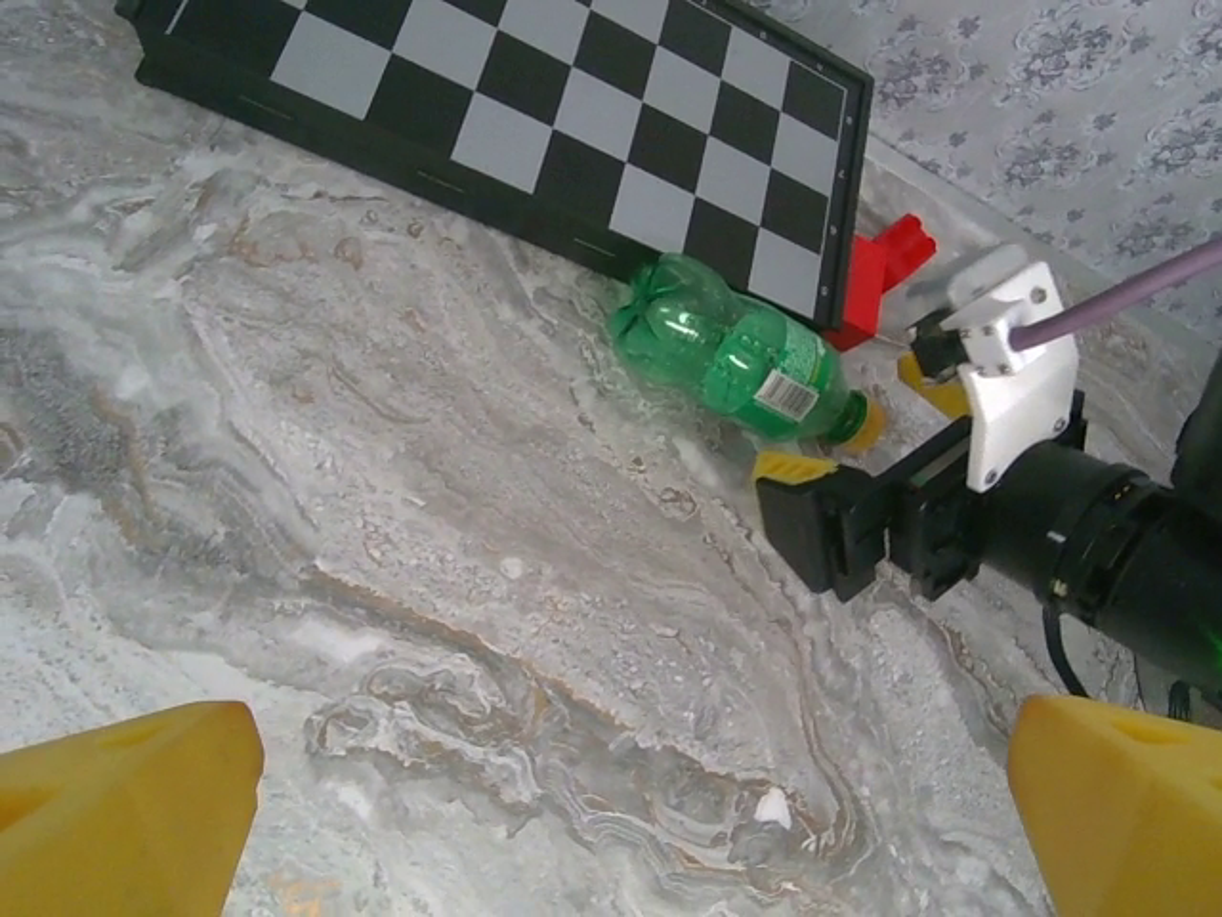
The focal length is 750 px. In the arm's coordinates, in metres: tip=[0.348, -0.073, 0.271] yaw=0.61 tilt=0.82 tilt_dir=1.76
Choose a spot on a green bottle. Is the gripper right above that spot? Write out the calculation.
Green bottle: at (694, 335)
Where the gripper would land: (390, 695)
Offset right in the picture ≈ 0.115 m
Offset up in the picture ≈ 0.159 m
Picture right, in the arm's axes = (cos(yaw), sin(yaw)) = (cos(0.61), sin(0.61)) = (0.820, 0.573)
Picture up, in the arm's axes = (-sin(yaw), cos(yaw)) = (-0.573, 0.820)
Move = offset right · picture right + offset up · picture up = 0.115 · (0.820, 0.573) + 0.159 · (-0.573, 0.820) = (0.003, 0.196) m
Goal = tip + move = (0.348, -0.073) + (0.003, 0.196) = (0.351, 0.123) m
Distance to move = √(0.003² + 0.196²) = 0.196 m
Lined up (within 0.02 m)? 0.196 ≥ 0.02, so no
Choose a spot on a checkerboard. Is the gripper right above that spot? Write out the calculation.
Checkerboard: at (617, 132)
Where the gripper would land: (390, 695)
Offset right in the picture ≈ 0.083 m
Offset up in the picture ≈ 0.272 m
Picture right, in the arm's axes = (cos(yaw), sin(yaw)) = (cos(0.61), sin(0.61)) = (0.820, 0.573)
Picture up, in the arm's axes = (-sin(yaw), cos(yaw)) = (-0.573, 0.820)
Move = offset right · picture right + offset up · picture up = 0.083 · (0.820, 0.573) + 0.272 · (-0.573, 0.820) = (-0.088, 0.271) m
Goal = tip + move = (0.348, -0.073) + (-0.088, 0.271) = (0.260, 0.198) m
Distance to move = √((-0.088)² + 0.271²) = 0.285 m
Lined up (within 0.02 m)? 0.285 ≥ 0.02, so no
